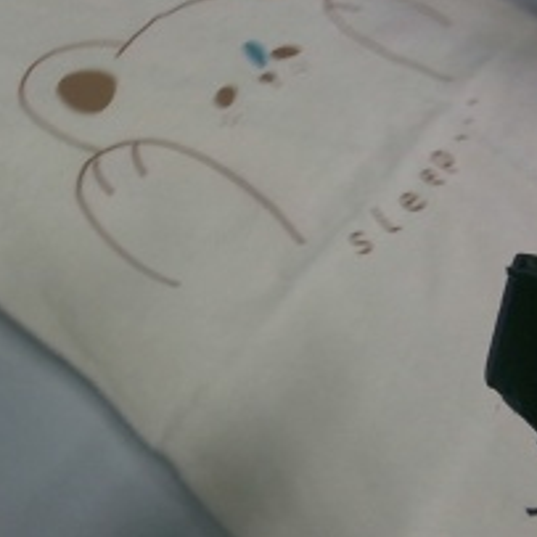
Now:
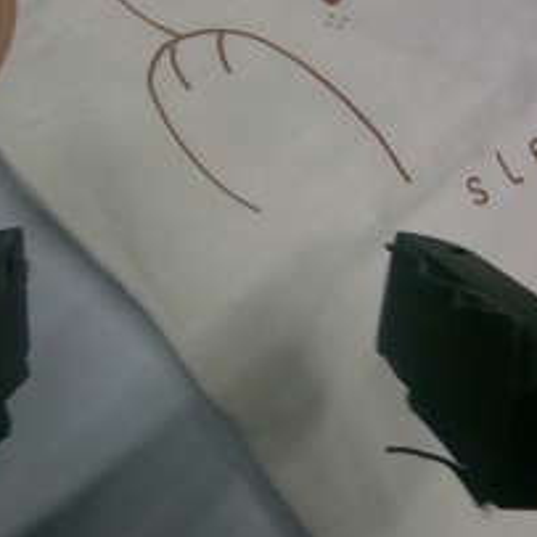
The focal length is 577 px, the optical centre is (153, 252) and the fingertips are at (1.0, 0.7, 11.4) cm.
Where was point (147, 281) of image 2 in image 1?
[88, 356]
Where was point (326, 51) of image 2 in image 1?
[224, 146]
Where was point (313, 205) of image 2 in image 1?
[223, 274]
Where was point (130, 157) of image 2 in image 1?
[67, 256]
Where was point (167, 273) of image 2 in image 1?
[105, 347]
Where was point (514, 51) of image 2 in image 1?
[381, 124]
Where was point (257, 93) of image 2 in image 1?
[169, 189]
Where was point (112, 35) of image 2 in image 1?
[44, 159]
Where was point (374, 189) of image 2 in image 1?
[273, 254]
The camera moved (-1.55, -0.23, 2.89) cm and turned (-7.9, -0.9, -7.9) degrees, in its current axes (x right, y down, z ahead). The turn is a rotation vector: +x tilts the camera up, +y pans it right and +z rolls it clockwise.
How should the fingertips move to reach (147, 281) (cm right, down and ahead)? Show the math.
Match in image 1: (88, 356)
Lens distortion: small
With the camera's turn undone = (88, 356) rotated by (7.9, 0.9, 7.9) degrees = (90, 266)
Parallax in x = 90 - 147 = -57 px
Pixels from centre = 90 - 153 = -63 px
Depth = (focal length * move right - pixels from centre * move ahead) / parallax = (577 * (-1.55) - (-63) * 2.89) / (-57) = (-894.35 - (-182.07)) / (-57) = -712.28 / (-57) = 12.5 cm
Right of the camera = (x - centre x) * depth / focal length = (147 - 153) * 12.5 / 577 = -0.1 cm
Down from the camera = (y - centre y) * depth / focal length = (281 - 252) * 12.5 / 577 = 0.6 cm
Offset = (right, down, depth) - fingertips = (-0.1, 0.6, 12.5) - (1.0, 0.7, 11.4) = (-1.1, -0.1, 1.1) cm
Between the fingers? maybe
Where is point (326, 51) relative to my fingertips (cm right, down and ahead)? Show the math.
Match in image 1: (224, 146)
Lens distortion: small
With the camera's turn undone = (224, 146) rotated by (7.9, 0.9, 7.9) degrees = (256, 73)
Parallax in x = 256 - 326 = -70 px
Pixels from centre = 256 - 153 = 103 px
Depth = (focal length * move right - pixels from centre * move ahead) / parallax = (577 * (-1.55) - 103 * 2.89) / (-70) = (-894.35 - 297.67) / (-70) = -1192.02 / (-70) = 17.0 cm
Right of the camera = (x - centre x) * depth / focal length = (326 - 153) * 17.0 / 577 = 5.1 cm
Down from the camera = (y - centre y) * depth / focal length = (51 - 252) * 17.0 / 577 = -5.9 cm
Offset = (right, down, depth) - fingertips = (5.1, -5.9, 17.0) - (1.0, 0.7, 11.4) = (4.1, -6.6, 5.6) cm
Between the fingers? no
